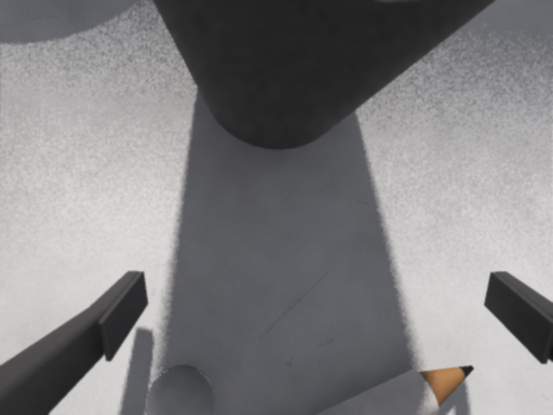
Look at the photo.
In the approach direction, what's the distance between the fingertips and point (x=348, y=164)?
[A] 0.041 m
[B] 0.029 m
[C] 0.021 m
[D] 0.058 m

A

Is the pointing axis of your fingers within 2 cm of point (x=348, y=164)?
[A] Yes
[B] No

B

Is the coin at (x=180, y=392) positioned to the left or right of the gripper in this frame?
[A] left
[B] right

A

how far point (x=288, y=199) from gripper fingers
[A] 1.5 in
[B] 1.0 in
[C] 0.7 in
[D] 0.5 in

A

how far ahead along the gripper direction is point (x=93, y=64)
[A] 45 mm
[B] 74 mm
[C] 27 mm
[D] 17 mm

A

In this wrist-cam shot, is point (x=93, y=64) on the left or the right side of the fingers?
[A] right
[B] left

B

